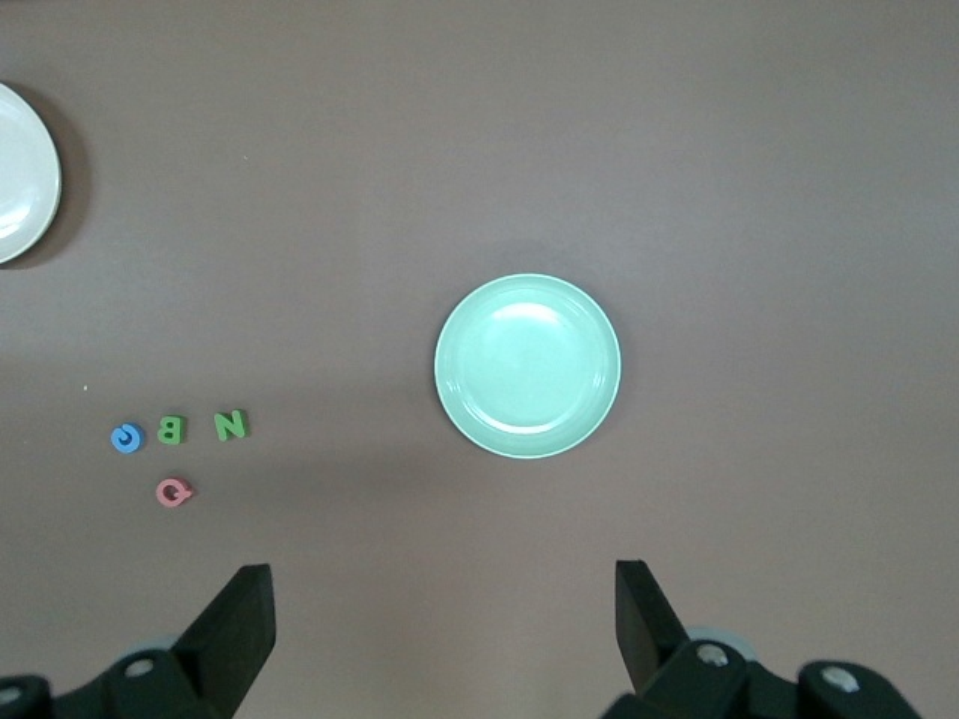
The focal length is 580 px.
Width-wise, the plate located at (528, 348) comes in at 19.8 centimeters.
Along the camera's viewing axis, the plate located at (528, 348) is 63.8 centimeters out.
